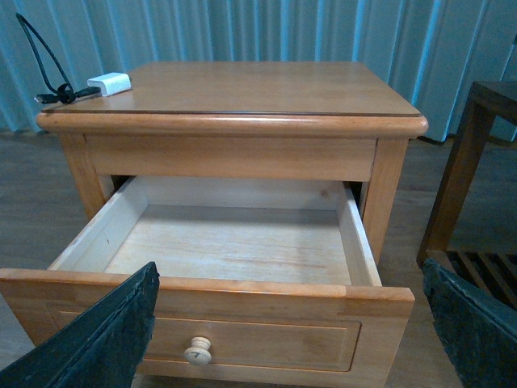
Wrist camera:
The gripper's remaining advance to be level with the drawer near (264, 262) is 26.5 centimetres.
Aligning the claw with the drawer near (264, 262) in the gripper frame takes 0.2 centimetres to the left and 23.0 centimetres down.
